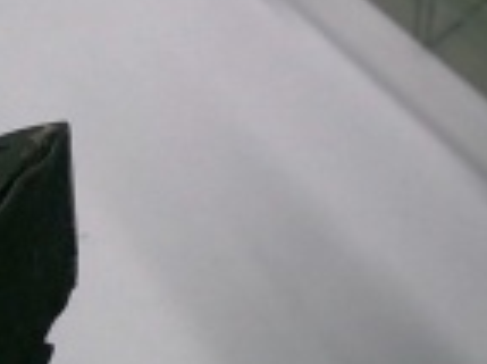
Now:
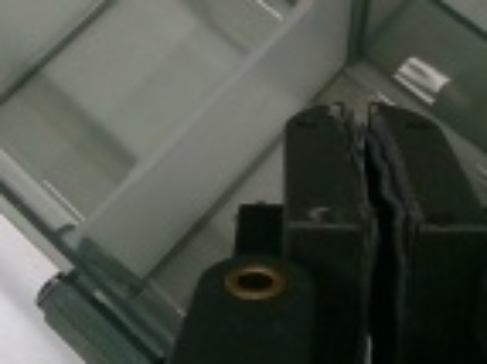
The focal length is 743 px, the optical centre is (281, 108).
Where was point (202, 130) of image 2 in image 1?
out of view
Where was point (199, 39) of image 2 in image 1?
out of view
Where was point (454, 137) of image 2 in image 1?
out of view
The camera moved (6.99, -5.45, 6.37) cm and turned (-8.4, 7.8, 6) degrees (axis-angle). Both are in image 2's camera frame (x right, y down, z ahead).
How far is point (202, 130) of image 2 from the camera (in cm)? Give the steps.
In image 1: out of view, so can't triangulate
Depth ≈ 10.9 cm
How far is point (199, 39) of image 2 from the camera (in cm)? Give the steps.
In image 1: out of view, so can't triangulate
Depth ≈ 15.3 cm
